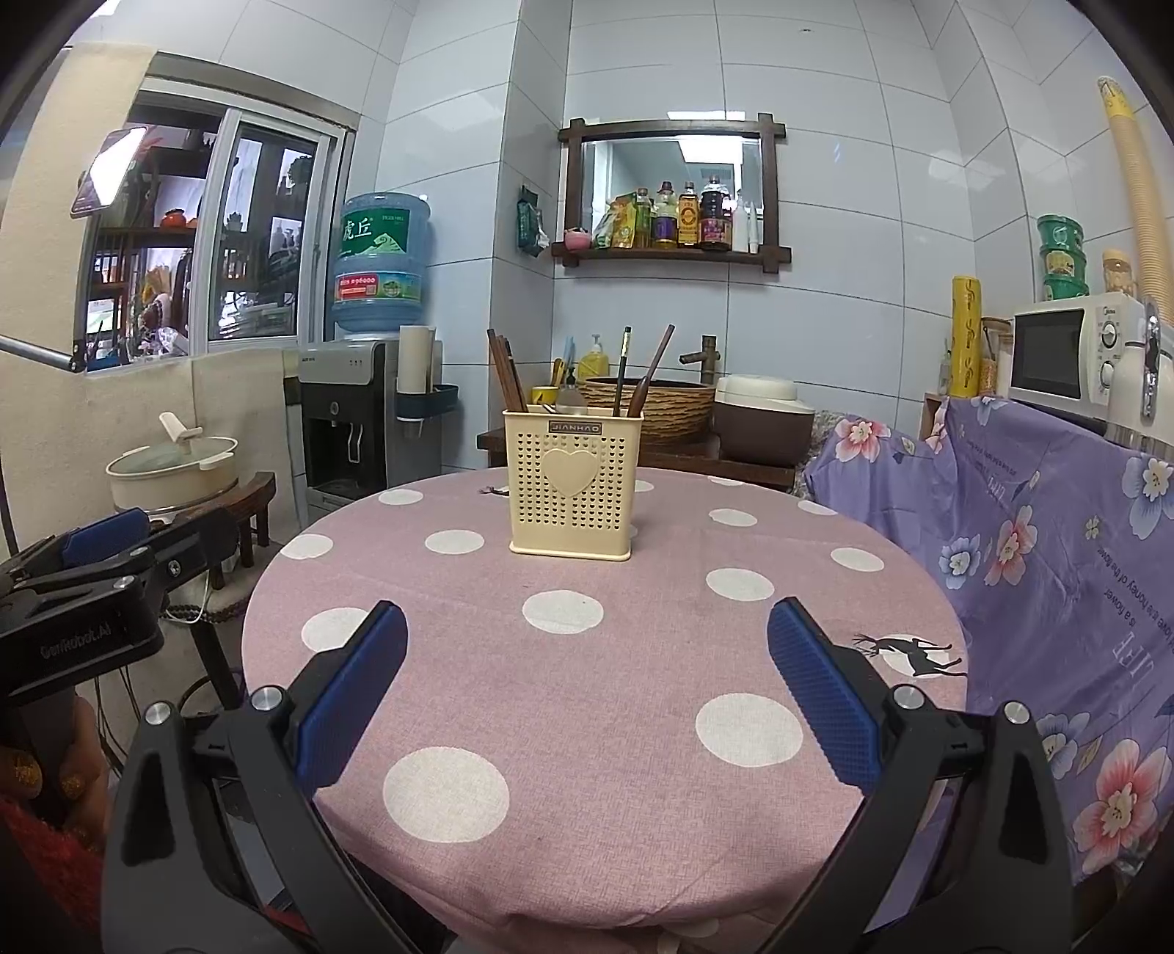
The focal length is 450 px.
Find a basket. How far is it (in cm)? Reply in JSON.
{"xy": [572, 465], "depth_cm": 46.1}
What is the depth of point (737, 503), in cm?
69.0
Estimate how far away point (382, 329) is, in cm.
107.1
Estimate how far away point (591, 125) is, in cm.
125.0
